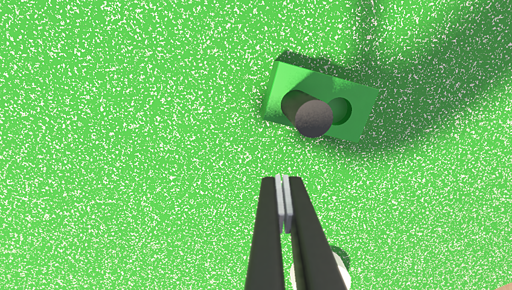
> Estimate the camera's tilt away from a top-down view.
about 20°
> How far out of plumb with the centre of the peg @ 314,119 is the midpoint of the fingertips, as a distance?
about 3.2 centimeters
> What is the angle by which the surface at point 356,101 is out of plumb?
about 90°
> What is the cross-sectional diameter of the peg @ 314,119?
about 2.1 centimeters
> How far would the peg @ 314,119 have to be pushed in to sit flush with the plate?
about 4.5 centimeters
